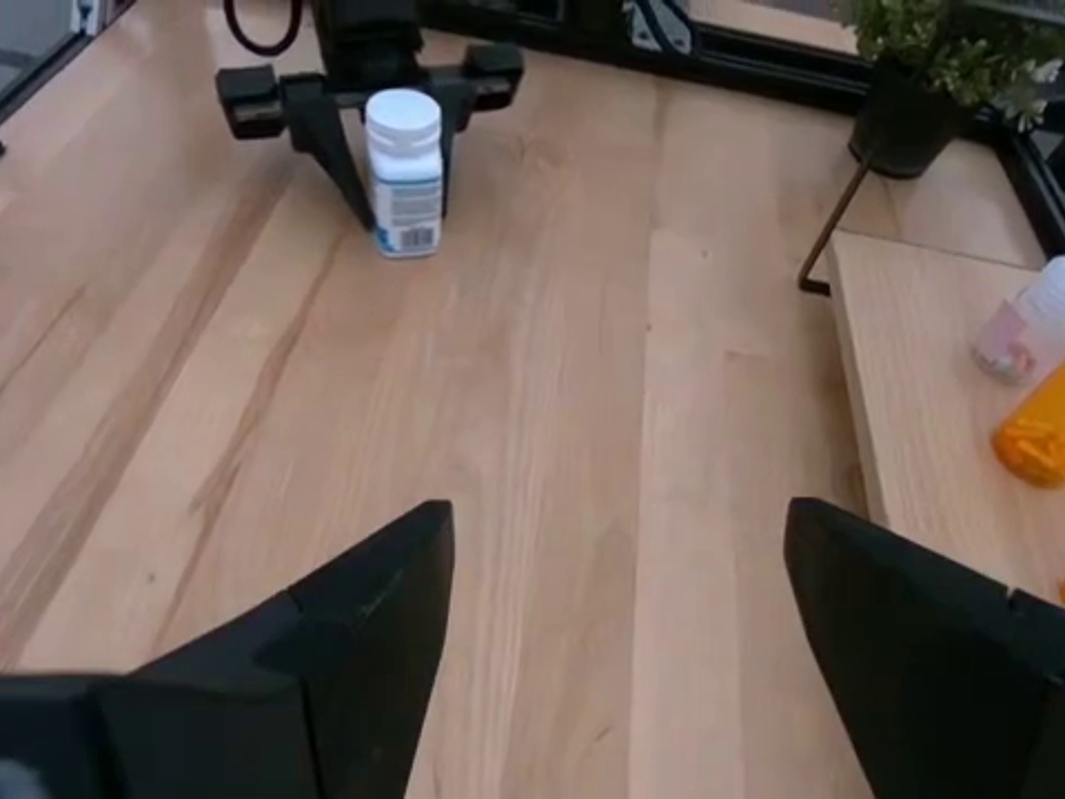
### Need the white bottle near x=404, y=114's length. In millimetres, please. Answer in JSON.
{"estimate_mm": 91}

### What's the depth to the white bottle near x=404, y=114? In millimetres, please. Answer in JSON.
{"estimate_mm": 374}

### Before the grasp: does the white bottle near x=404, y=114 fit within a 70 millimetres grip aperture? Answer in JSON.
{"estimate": true}

